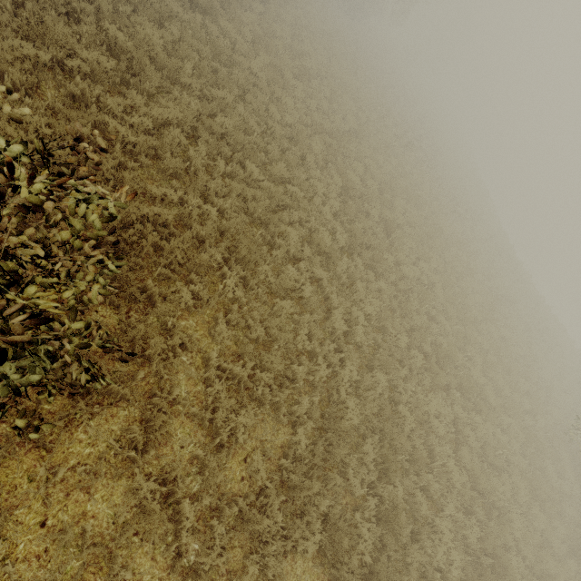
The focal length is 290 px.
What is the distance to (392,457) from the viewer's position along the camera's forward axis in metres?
5.97

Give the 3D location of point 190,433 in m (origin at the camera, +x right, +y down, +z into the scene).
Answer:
(-1.51, 2.15, 4.37)

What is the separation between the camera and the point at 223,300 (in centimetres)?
563

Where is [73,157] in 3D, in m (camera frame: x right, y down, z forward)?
(-1.91, -1.17, 2.55)

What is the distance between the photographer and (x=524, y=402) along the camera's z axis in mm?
13227

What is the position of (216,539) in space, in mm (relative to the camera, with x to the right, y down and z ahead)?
(-933, 3141, 3662)

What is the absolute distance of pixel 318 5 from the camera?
23.7 metres

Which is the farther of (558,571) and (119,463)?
(558,571)

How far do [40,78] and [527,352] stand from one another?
71.4 ft

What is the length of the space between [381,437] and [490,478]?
161 inches

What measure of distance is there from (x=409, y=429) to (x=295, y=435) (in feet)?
12.6

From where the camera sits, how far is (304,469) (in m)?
4.65

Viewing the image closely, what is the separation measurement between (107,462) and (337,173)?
1112 cm

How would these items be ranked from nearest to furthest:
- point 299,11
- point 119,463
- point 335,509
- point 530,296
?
1. point 119,463
2. point 335,509
3. point 299,11
4. point 530,296

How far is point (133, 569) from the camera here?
11.1ft

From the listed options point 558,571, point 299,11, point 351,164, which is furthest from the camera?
point 299,11

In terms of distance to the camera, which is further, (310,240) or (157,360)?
(310,240)

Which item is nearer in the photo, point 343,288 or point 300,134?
point 343,288

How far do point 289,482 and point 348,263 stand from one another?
6.06 m

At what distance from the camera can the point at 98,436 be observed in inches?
142

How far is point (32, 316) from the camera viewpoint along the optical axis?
2172 millimetres

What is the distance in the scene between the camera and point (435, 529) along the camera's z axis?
620cm
